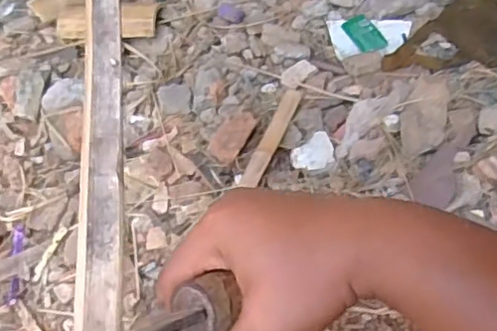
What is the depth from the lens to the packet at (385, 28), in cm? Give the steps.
Opposite edges: (328, 32), (410, 32)
True span parallel to the image plane ≈ 16.0 cm
Span in the image = 410 − 328 = 82 px
Focal length ≈ 570 px
Distance = focal length × true span / span in the image = 570 × 16.0 / 82 = 111.2 cm
